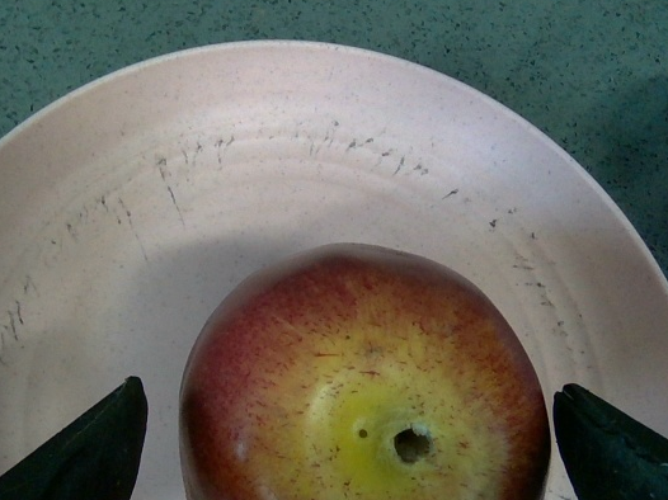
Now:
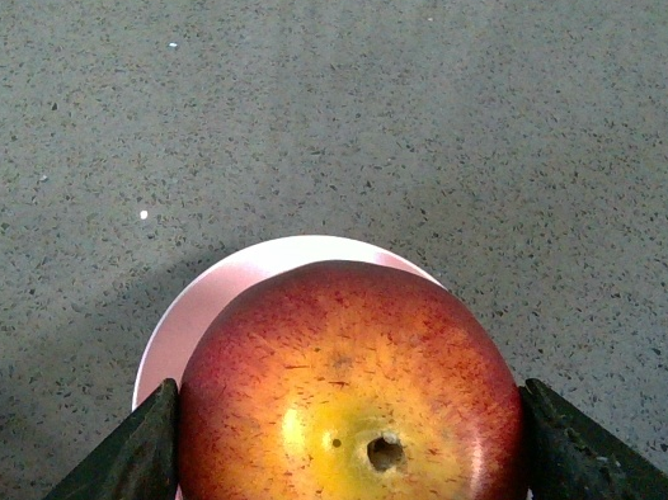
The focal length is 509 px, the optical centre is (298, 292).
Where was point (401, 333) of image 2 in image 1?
moved
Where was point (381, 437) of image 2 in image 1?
moved
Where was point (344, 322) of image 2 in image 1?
moved
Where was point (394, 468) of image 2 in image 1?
moved
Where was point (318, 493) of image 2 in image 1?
moved
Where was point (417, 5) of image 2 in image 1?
out of view
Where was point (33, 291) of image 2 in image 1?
[536, 64]
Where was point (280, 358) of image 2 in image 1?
moved
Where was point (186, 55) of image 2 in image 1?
out of view
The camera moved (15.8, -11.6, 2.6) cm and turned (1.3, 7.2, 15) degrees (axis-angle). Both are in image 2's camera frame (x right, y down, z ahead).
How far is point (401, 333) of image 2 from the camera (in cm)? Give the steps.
Same point in image 1: it moved, so can't triangulate
Depth by eye ≈ 8.8 cm
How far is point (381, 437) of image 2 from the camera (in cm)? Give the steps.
Same point in image 1: it moved, so can't triangulate
Depth by eye ≈ 8.3 cm
